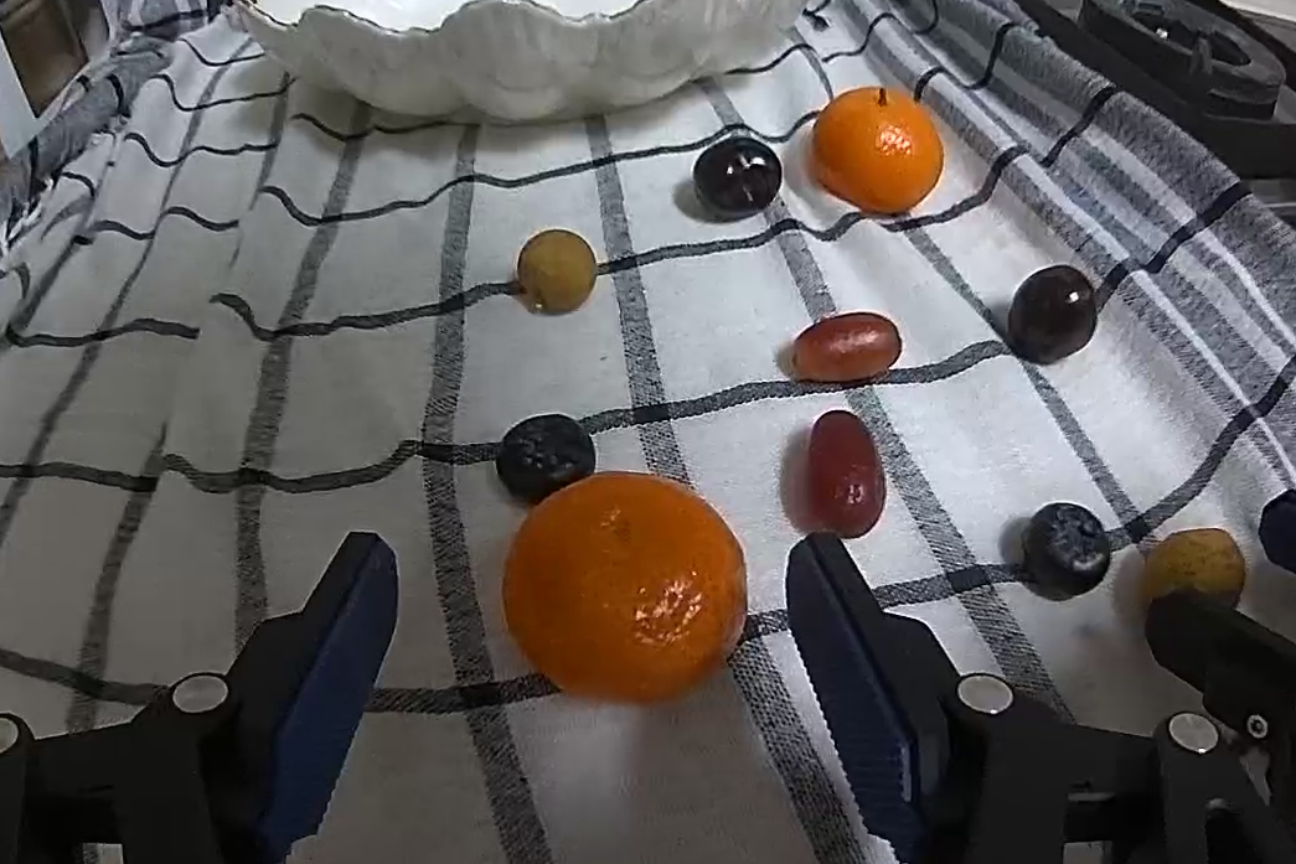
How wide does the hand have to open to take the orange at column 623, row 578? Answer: I'd say 0.043 m.
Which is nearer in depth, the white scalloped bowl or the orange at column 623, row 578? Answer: The orange is closer to the camera.
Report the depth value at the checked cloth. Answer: I'd estimate 0.205 m.
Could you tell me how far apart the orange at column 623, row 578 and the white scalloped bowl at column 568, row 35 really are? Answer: That's roughly 0.174 m.
